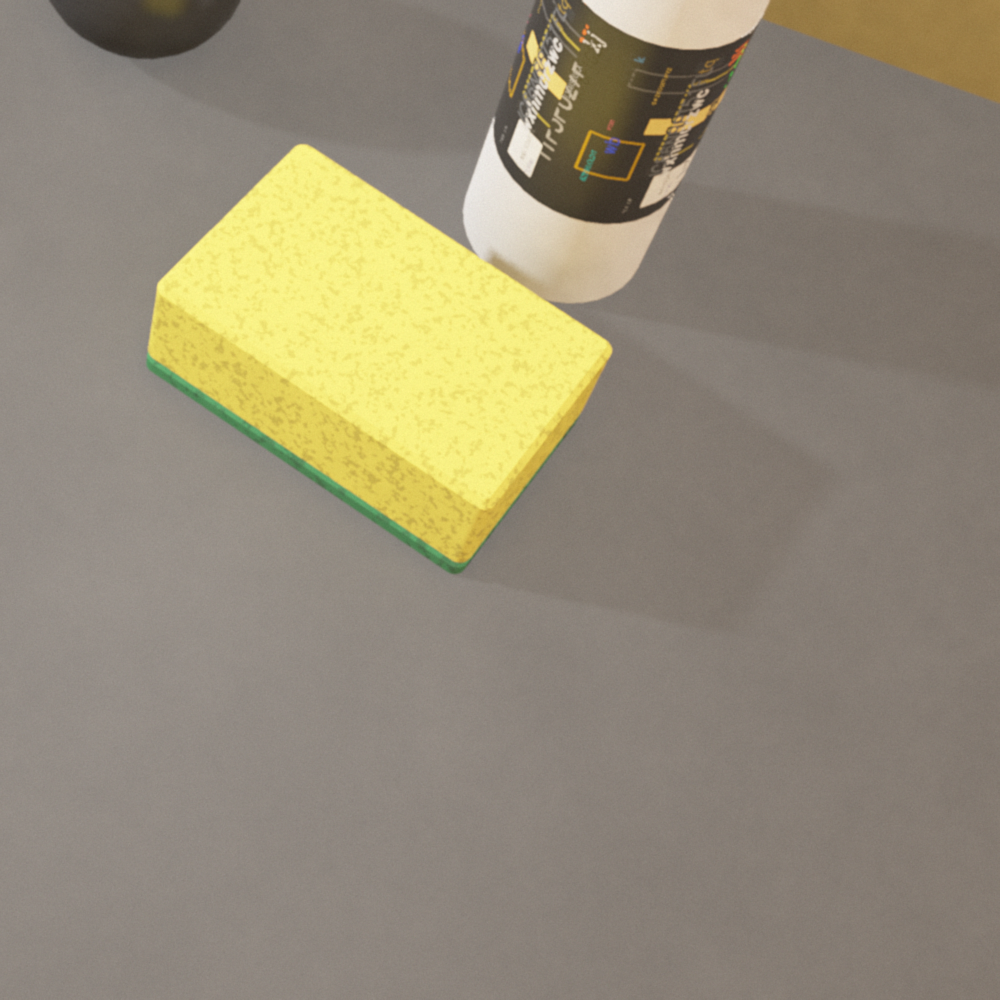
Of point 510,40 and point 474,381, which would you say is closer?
point 474,381

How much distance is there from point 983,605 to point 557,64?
0.21m

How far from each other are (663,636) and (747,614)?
0.093ft

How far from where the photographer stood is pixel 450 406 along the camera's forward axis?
20.86 inches

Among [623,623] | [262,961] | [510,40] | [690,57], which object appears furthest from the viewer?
[510,40]

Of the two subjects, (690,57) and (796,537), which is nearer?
(690,57)

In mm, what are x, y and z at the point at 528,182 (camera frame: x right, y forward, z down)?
(8, 572, -94)

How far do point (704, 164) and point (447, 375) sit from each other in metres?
0.17

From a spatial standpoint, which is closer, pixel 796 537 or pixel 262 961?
pixel 262 961

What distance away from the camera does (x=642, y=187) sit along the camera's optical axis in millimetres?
565

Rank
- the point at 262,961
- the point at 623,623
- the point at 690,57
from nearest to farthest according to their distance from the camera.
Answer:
1. the point at 262,961
2. the point at 690,57
3. the point at 623,623

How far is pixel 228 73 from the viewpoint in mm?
624

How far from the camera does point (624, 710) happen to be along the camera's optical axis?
54.1 centimetres

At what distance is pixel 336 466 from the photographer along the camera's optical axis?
1.774 ft

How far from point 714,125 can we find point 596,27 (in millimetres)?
157

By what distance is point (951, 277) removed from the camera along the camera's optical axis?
656mm

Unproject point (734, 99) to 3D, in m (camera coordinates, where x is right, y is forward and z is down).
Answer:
(0.082, 0.674, -0.140)

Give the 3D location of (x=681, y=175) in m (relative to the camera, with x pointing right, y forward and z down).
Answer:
(0.054, 0.578, -0.097)

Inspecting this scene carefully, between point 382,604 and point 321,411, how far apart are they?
0.187 ft

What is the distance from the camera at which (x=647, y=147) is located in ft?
1.80

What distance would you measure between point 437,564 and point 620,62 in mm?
148

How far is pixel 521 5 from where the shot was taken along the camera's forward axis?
26.47 inches

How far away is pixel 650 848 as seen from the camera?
521 millimetres
